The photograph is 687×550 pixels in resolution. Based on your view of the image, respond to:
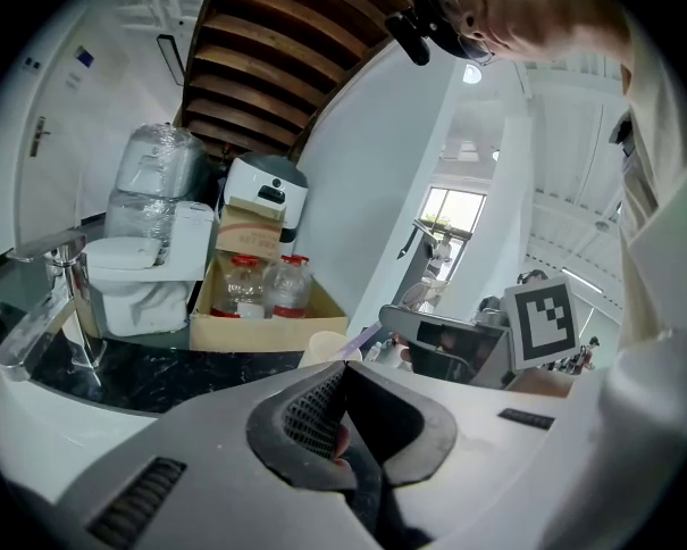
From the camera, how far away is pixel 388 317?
0.602 feet

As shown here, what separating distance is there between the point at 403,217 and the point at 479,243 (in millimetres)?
875

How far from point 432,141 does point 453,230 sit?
232.35 inches

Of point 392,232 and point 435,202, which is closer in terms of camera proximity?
point 392,232

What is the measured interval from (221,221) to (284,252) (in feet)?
1.70

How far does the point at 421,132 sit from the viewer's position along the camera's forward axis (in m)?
0.58

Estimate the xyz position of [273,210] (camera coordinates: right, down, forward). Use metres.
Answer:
(-0.407, -0.373, 0.924)

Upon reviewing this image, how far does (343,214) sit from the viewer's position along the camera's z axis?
36.33 inches

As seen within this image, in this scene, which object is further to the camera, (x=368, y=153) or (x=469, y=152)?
(x=469, y=152)

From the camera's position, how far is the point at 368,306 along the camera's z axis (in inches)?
29.81

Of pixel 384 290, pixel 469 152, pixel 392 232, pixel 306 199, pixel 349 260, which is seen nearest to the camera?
pixel 392 232

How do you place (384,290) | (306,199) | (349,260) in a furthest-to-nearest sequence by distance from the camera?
(306,199), (384,290), (349,260)

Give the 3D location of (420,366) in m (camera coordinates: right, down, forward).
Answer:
(0.087, 0.103, 0.170)

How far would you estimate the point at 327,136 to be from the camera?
1.34 metres

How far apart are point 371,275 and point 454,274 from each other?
0.89 metres

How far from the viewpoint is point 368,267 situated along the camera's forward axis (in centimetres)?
72.0

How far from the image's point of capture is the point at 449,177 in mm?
5135

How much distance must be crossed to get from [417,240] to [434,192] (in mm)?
6523

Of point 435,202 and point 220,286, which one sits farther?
point 435,202

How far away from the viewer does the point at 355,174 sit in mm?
893

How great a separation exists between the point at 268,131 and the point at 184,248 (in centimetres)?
160.5

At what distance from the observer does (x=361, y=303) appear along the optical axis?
2.398 feet

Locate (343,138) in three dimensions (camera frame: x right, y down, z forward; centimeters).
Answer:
(-0.1, -103.2, 109.9)
